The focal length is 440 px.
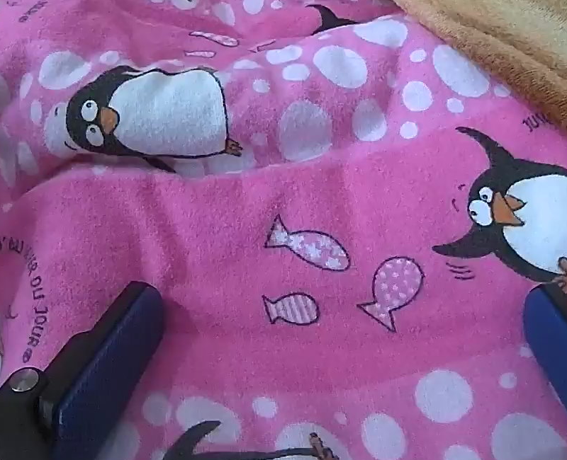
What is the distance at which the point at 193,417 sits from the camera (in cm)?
8.6

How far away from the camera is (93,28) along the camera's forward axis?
132mm

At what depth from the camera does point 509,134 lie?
0.389ft

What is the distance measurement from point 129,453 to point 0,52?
0.13 metres

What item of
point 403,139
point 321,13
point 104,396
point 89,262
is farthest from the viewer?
point 321,13

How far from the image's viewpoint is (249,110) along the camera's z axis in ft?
0.42

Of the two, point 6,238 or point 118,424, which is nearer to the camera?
point 118,424

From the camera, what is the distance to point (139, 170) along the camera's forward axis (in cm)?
12.5

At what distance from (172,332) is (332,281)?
4.4 centimetres

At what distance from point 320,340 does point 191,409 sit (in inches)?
1.48

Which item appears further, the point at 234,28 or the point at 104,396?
the point at 234,28

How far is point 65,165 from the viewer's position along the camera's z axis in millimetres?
125

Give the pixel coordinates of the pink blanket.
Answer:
(344, 198)

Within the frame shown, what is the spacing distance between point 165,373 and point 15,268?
61mm

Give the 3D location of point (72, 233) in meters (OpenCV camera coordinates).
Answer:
(-0.060, 0.003, 0.114)

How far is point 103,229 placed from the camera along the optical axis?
0.377 ft

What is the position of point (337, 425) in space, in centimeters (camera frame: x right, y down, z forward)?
(1.1, 4.5, 9.2)

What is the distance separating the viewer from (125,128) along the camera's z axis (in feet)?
0.40
